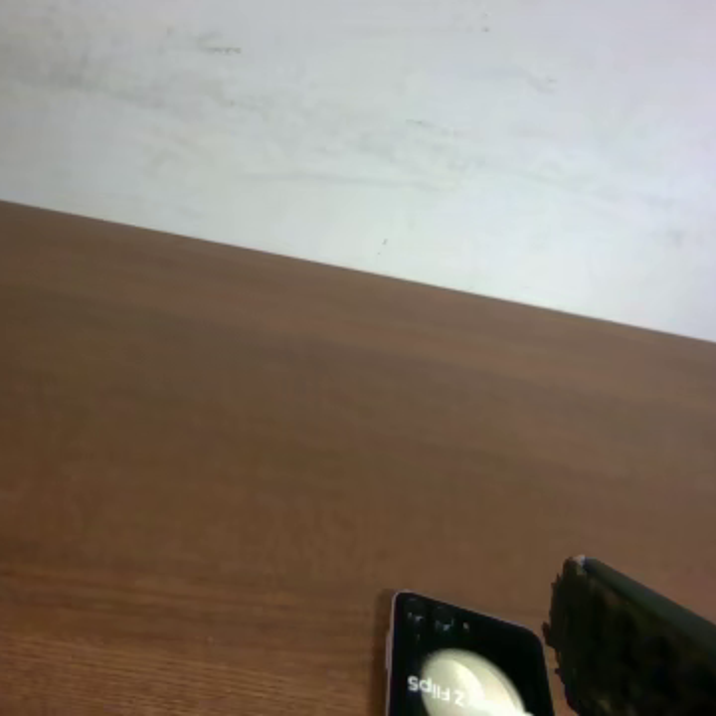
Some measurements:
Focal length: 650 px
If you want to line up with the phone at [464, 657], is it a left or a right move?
It's right for the phone at [464, 657].
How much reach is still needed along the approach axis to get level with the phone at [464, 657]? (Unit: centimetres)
The phone at [464, 657]: 13 cm.
